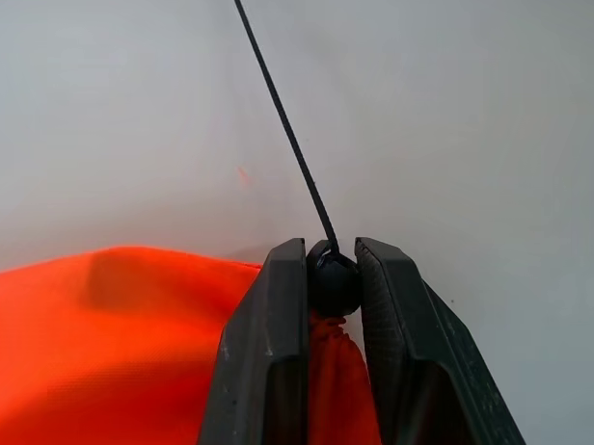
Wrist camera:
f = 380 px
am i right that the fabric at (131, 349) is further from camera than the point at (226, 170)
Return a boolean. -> False
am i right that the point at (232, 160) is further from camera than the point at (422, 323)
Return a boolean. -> True
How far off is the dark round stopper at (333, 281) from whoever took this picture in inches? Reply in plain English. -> Looking through the camera, the dark round stopper at (333, 281) is about 3.4 inches away.
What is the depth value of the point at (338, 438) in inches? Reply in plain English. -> The distance from the camera to the point at (338, 438) is 3.2 inches.
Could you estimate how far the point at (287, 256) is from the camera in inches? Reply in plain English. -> The range from the camera to the point at (287, 256) is 3.3 inches.
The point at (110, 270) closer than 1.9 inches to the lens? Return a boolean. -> False
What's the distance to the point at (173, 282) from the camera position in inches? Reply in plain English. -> The image puts the point at (173, 282) at a depth of 3.5 inches.
